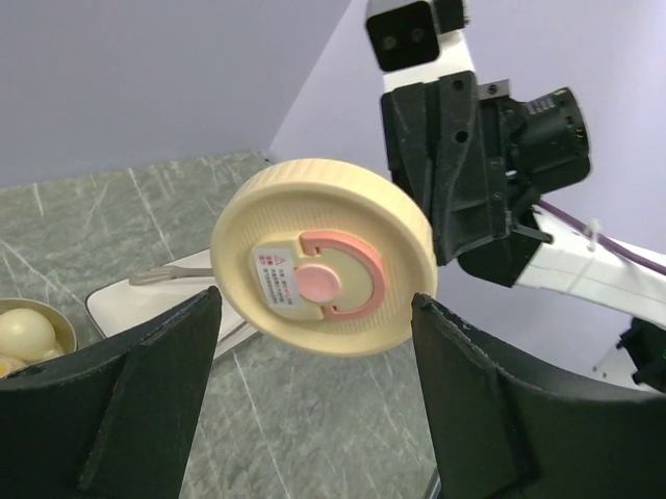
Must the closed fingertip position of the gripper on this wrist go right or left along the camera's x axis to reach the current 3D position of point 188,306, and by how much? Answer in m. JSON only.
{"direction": "left", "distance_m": 0.038}

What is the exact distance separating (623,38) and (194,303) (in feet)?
2.444

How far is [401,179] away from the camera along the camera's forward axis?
0.880 feet

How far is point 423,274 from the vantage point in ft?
0.608

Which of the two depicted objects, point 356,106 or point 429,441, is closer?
point 429,441

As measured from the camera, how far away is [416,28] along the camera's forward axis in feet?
0.813

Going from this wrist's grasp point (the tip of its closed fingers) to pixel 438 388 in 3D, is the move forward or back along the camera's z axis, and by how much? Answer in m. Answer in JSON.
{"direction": "back", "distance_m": 0.037}

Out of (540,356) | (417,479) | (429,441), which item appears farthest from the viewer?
(540,356)

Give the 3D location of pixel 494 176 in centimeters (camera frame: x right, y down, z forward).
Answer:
(9.8, -4.6, 24.4)

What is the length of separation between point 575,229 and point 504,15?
483mm

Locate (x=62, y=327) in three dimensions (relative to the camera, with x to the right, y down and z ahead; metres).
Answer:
(-0.284, 0.080, 0.427)

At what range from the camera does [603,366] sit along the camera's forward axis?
47.5 centimetres

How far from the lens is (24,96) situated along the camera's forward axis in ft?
1.588

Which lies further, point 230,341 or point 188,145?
point 188,145

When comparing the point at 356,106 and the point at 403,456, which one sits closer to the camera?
the point at 403,456

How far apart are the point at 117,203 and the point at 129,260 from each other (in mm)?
114

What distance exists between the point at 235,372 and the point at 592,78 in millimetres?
697

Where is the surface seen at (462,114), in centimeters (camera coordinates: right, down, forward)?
(7.3, -7.7, 22.7)

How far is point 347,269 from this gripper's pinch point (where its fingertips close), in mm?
46

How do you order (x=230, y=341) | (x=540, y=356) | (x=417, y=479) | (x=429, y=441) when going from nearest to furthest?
(x=230, y=341) → (x=417, y=479) → (x=429, y=441) → (x=540, y=356)

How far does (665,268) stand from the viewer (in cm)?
34.7

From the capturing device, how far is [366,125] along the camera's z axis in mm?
852

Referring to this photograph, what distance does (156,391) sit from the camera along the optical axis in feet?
0.319

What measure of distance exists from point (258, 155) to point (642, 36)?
0.723 metres

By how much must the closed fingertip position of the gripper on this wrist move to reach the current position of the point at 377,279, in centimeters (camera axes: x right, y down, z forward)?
(2.7, -0.5, 4.1)

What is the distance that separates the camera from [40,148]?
0.547m

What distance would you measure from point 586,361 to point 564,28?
1.935ft
